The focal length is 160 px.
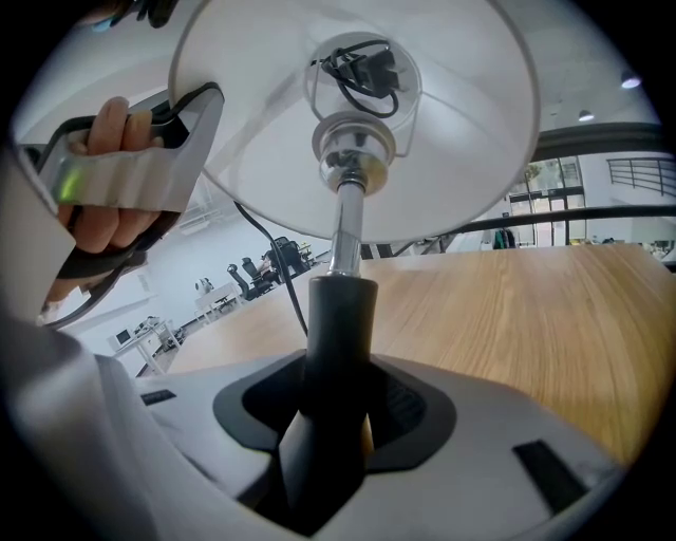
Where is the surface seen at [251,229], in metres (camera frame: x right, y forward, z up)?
(-2.811, 4.713, 1.270)

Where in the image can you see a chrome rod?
(344,226)

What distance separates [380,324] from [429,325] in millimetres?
84

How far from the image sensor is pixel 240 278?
113.27 inches

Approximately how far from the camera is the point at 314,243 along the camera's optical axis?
16.451 ft

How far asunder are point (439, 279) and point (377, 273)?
0.217 m

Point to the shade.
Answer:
(444, 127)

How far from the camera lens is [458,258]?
15.34 inches

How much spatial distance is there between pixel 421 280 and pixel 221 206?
19.312 ft

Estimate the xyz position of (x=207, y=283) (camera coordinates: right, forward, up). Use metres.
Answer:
(-3.268, 3.309, -0.365)

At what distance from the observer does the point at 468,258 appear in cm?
36.4

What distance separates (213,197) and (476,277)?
19.813 ft

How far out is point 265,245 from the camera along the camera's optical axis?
476.2 centimetres

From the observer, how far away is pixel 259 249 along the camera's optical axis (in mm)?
4701

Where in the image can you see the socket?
(353, 138)

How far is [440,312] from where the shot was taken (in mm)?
236

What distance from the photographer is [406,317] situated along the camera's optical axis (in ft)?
0.862
